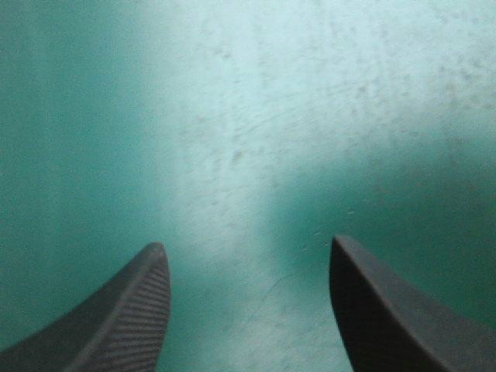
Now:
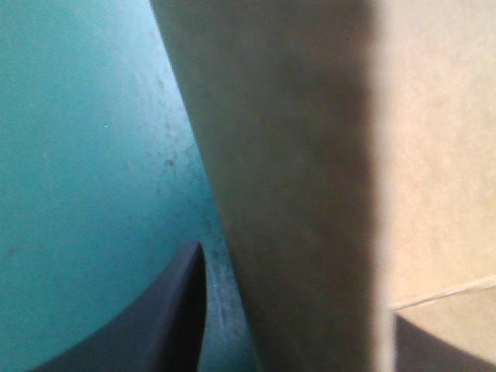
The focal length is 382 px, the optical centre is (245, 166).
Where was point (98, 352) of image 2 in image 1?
on the gripper
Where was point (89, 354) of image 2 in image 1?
on the gripper
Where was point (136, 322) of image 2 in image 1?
on the gripper
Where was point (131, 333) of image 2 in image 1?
on the gripper
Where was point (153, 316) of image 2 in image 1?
on the gripper
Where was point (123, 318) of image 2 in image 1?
on the gripper
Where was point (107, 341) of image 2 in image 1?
on the gripper
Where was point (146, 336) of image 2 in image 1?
on the gripper
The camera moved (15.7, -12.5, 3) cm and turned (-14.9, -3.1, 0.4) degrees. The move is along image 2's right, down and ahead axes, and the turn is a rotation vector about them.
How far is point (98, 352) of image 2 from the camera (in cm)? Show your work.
Match in image 1: it moves with the camera, so can't triangulate
Estimated depth ≈ 6.5 cm
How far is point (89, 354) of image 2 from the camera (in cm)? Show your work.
Match in image 1: it moves with the camera, so can't triangulate
Estimated depth ≈ 6.4 cm
